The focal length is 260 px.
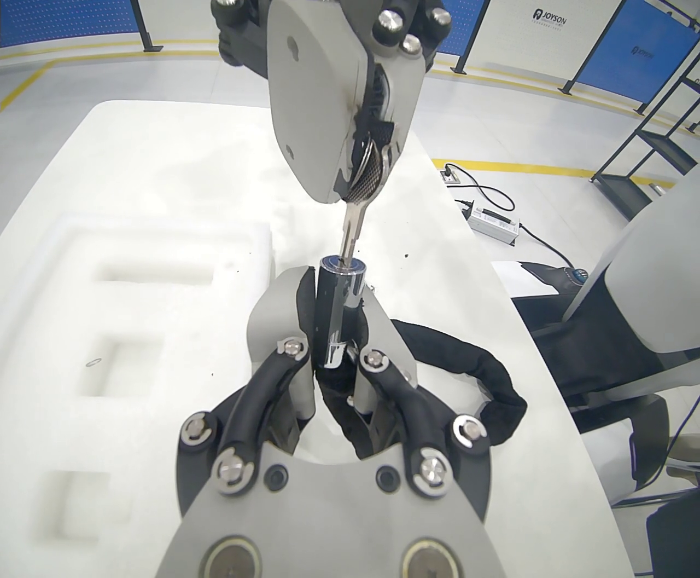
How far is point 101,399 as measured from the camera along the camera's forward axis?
0.173 m

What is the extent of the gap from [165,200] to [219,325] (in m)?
0.217

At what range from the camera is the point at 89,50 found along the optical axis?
77.24 inches

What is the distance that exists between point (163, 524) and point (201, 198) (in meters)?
0.333

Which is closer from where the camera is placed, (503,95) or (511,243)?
(511,243)

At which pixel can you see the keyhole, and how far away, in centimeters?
(343, 265), 10.5 centimeters

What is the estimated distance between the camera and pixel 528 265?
0.724 meters

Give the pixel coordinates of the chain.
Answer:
(480, 378)

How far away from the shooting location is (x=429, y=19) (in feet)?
0.282

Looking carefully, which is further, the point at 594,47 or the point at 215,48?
the point at 594,47

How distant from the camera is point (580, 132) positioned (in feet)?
7.573

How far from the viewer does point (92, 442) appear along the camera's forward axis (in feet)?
0.517

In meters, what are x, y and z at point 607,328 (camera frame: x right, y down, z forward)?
(0.597, 0.075, 0.535)

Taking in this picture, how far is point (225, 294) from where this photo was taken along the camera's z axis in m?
0.231

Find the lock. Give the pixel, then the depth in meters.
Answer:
(334, 312), 0.105 meters

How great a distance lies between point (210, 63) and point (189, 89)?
0.526 meters

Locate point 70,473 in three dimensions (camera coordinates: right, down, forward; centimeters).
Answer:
(-16.7, 11.4, 14.8)

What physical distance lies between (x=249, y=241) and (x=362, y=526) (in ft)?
0.836

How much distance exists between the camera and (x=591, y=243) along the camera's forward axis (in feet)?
4.651

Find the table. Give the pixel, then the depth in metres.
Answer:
(165,163), 0.359 metres

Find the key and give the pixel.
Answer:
(352,229)

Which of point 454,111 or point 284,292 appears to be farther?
point 454,111
